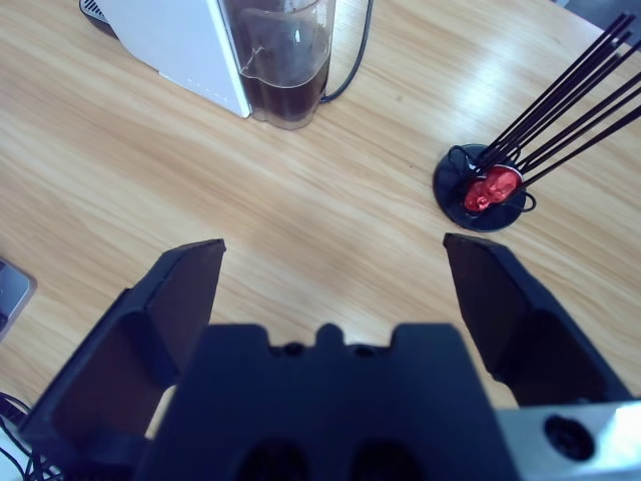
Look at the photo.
The camera is separated from the surface at (93, 207) by 32.0 cm.
From the viewpoint of this photo, the surface at (414, 51) is 39.3 cm away.
Judging by eye, the surface at (61, 121) is 33.7 cm from the camera.
The surface at (15, 147) has a depth from the camera of 32.7 cm.
The distance between the lens and the surface at (237, 229) is 32.8 cm.
